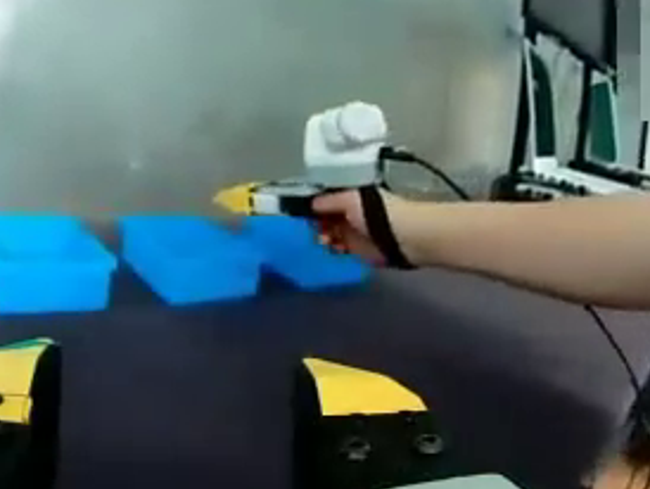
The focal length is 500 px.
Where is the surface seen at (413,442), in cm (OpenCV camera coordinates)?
(1.8, 3.6, 8.5)

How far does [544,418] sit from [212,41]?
28.39 inches

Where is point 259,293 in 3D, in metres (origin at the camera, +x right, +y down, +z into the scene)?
(-0.076, 0.058, 0.592)

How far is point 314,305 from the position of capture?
58.4cm

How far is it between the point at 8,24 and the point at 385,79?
2.566 feet

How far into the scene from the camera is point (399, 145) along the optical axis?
3.798ft

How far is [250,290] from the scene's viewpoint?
566 millimetres

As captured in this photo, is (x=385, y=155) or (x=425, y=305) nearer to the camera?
(x=385, y=155)

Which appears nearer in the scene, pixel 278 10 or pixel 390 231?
pixel 390 231

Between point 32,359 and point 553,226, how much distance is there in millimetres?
390

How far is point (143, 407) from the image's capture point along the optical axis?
32.4 centimetres

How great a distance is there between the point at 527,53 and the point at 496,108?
553mm

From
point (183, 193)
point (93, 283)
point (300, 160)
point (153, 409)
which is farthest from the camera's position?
point (300, 160)

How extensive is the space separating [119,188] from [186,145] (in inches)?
5.25

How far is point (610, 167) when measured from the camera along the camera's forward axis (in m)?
1.327

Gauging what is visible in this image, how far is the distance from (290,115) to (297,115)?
0.018m

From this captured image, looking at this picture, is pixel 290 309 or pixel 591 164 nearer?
pixel 290 309

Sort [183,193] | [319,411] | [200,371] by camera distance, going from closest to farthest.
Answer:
[319,411], [200,371], [183,193]

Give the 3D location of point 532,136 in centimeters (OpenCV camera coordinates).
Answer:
(42.7, -19.0, 93.4)

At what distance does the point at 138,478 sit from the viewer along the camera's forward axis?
10.04 inches

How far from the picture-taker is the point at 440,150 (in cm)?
127.8

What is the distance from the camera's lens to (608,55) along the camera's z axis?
3.496ft

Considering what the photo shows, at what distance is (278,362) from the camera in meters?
0.434
